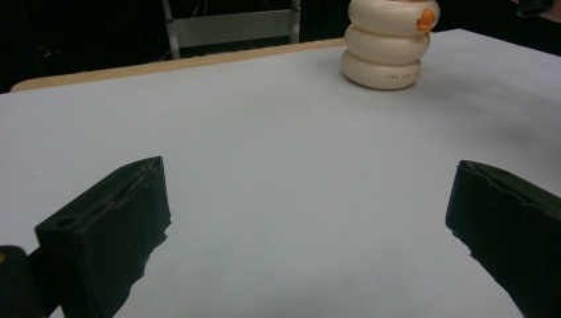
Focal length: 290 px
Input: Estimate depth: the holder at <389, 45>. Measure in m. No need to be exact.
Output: It's roughly 0.32 m from the lens.
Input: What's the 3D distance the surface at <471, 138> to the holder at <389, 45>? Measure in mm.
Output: Around 133 mm, point to point.
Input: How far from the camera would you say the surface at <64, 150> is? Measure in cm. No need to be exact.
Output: That's 25 cm.
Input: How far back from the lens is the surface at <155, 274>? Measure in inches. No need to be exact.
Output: Maybe 6 in.
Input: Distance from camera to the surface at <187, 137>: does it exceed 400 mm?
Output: Nope.
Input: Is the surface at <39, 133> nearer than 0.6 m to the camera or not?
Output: Yep.
